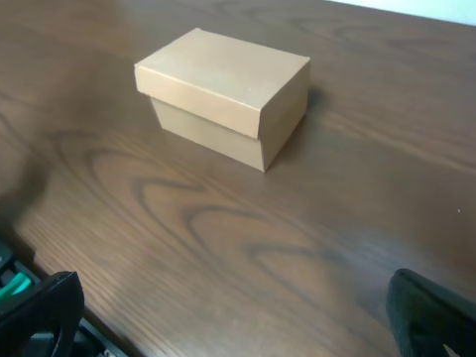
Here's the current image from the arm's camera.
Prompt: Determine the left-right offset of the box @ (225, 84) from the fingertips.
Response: left 0.010m

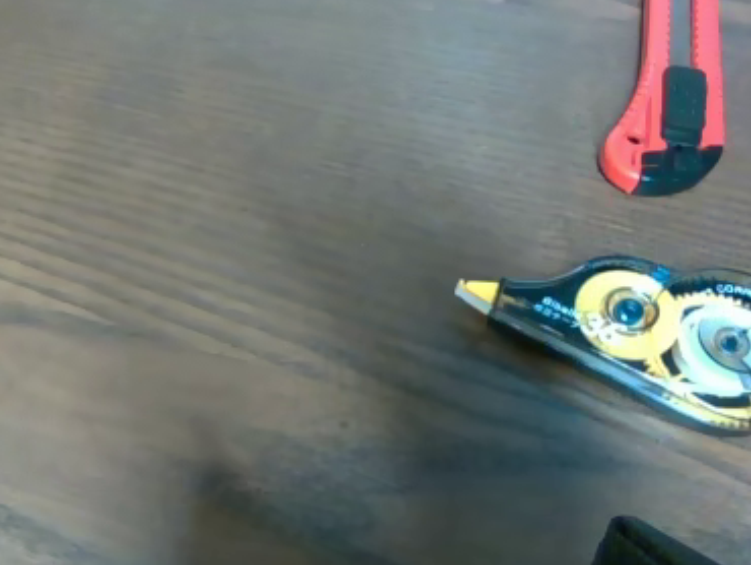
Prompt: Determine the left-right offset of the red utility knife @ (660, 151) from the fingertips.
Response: right 0.139m

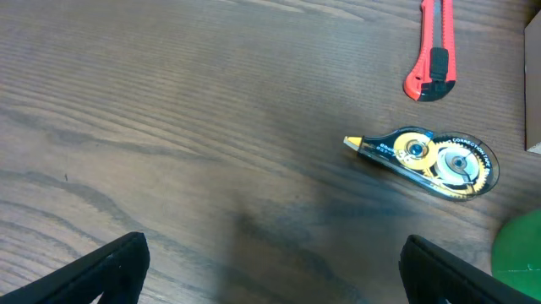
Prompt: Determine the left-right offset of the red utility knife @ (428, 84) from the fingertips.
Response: right 0.138m

